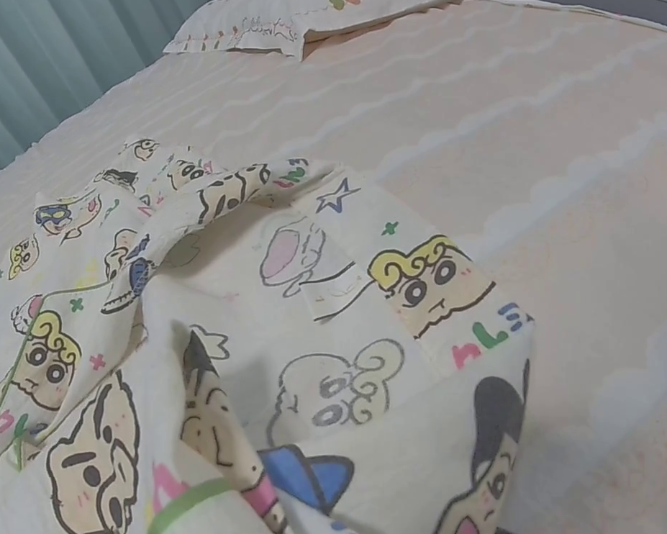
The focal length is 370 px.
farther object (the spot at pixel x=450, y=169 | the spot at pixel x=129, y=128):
The spot at pixel x=129, y=128.
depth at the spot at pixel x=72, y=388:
13.2 cm.
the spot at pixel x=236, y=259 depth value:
17.9 cm.
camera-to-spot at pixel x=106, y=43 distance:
121.8 cm.
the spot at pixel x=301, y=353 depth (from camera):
12.5 cm.
